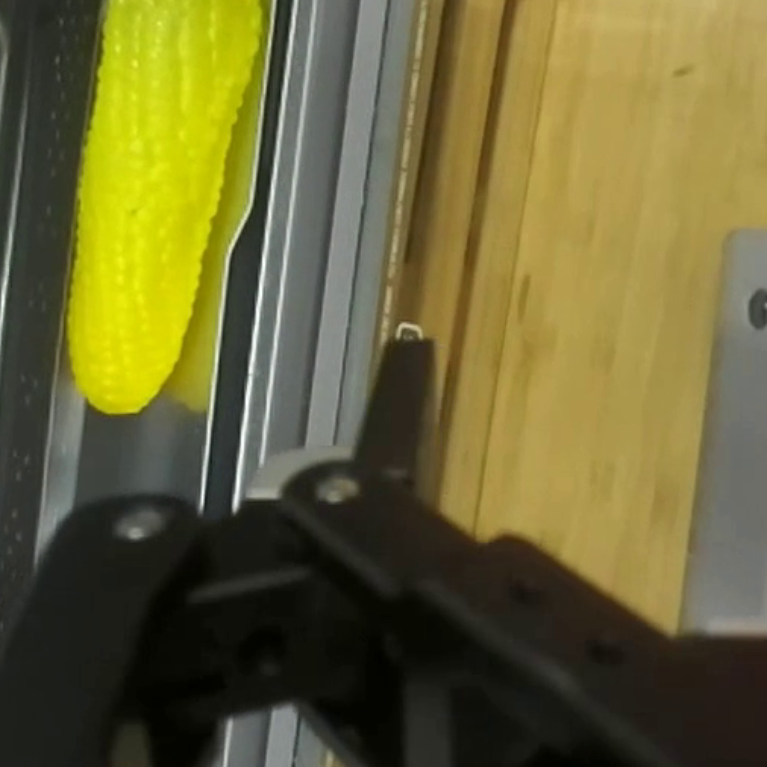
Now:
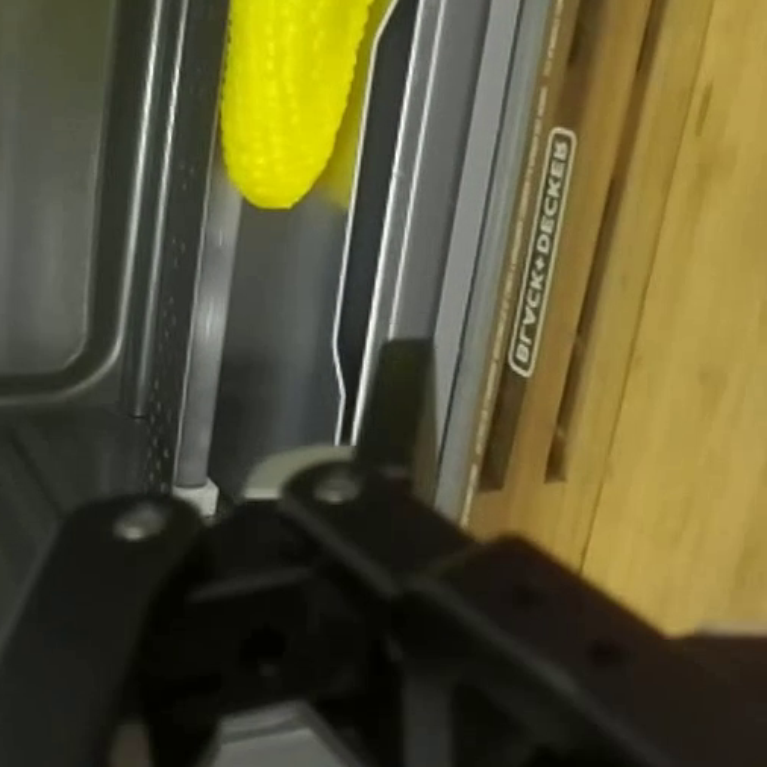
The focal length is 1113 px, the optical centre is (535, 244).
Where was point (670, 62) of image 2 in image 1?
[493, 255]
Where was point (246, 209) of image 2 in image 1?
[90, 418]
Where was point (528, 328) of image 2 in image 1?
hidden
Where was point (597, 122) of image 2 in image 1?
[434, 312]
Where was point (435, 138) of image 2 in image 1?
[287, 338]
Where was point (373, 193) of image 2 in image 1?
[231, 391]
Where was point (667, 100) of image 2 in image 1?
[493, 289]
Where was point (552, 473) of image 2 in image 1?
hidden
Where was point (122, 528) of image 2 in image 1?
on the gripper
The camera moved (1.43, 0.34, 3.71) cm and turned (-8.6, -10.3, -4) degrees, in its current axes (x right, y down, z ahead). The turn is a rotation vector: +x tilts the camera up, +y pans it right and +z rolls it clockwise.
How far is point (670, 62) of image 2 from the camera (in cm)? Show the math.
Match in image 1: (493, 255)
Lens distortion: small
Without the rotation = (493, 255) rotated by (8.6, 10.3, 4) degrees = (700, 90)
Parallax in x = 700 - 670 = 30 px
Pixels from centre = 700 - 535 = 165 px
Depth = (focal length * move right - pixels from centre * move ahead) / parallax = (1113 * 1.43 - 165 * 3.71) / 30 = (1591.59 - 612.15) / 30 = 979.44 / 30 = 32.6 cm
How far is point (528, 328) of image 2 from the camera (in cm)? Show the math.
Match in image 1: hidden, so can't triangulate
Depth by eye ~ 34.1 cm
